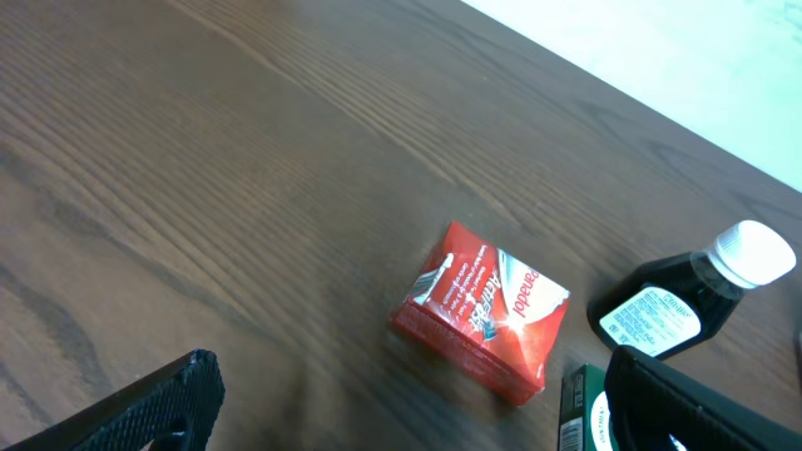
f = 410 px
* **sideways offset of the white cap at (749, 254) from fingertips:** Right by 6.6 in.
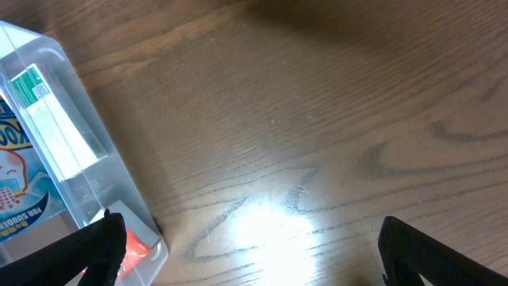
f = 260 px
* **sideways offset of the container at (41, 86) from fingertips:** Left by 8.7 in.
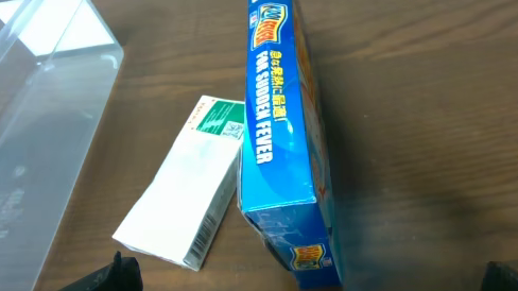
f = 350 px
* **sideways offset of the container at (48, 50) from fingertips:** Left by 8.0 in.
